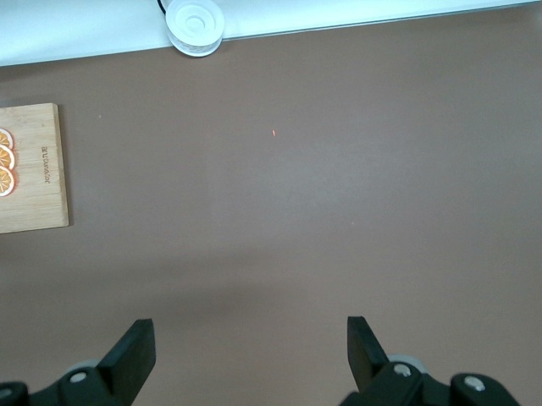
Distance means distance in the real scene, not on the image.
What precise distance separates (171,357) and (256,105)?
20.23 inches

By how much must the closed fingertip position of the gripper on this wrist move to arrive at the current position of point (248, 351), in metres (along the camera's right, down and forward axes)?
(-0.036, 0.222, 0.460)

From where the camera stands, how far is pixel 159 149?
2.096 ft

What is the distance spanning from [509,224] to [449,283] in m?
0.165

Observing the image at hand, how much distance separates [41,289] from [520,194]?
3.109 ft

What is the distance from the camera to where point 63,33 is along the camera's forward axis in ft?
2.127

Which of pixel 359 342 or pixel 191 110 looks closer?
pixel 359 342

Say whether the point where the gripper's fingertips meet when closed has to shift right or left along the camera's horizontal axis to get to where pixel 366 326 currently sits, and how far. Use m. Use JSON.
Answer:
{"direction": "right", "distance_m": 0.050}

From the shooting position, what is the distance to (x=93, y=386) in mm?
99

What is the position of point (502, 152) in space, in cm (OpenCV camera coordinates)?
(44.8, -10.1, 63.3)

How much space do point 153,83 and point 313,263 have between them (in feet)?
1.549

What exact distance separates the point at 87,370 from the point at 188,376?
59.2 cm

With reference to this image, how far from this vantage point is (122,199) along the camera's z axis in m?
0.636

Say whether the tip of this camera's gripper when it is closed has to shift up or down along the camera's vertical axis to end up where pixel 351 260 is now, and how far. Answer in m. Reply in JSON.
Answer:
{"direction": "down", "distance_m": 0.049}

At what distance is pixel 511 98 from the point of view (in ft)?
2.087

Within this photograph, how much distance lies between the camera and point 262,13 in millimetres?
642

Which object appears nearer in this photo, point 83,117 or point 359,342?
point 359,342

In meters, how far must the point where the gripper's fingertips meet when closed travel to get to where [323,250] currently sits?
0.480

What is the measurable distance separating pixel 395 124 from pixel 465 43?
0.214 metres

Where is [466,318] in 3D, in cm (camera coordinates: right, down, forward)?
(37.1, 22.0, 62.4)

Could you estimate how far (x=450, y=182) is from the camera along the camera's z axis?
632 mm

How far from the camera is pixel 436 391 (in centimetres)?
10.0

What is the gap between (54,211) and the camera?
618 millimetres

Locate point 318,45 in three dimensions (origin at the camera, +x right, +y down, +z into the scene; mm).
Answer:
(88, -314, 643)

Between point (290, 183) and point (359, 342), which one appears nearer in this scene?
point (359, 342)
